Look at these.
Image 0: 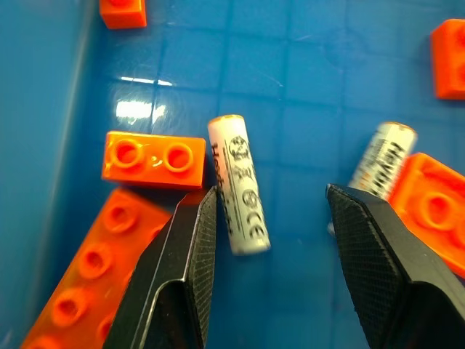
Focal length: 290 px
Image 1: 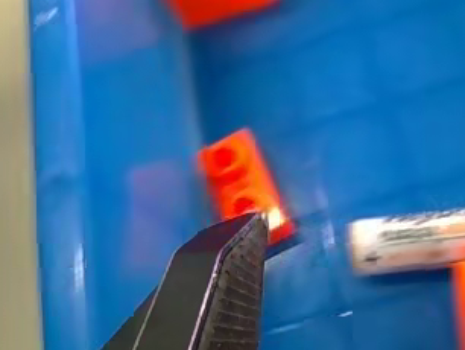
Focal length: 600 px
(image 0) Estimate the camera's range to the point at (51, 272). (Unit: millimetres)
about 101 mm
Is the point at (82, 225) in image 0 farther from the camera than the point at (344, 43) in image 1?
nope
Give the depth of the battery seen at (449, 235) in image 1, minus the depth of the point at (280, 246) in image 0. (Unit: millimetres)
29 mm
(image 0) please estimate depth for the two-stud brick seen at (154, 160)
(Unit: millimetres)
about 94 mm
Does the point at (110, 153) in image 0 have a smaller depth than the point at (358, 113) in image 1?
yep
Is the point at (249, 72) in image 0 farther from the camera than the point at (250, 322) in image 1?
yep
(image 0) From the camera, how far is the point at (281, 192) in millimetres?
about 116 mm
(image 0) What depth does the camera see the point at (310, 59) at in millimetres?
about 128 mm
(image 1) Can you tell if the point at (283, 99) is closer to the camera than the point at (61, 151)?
nope
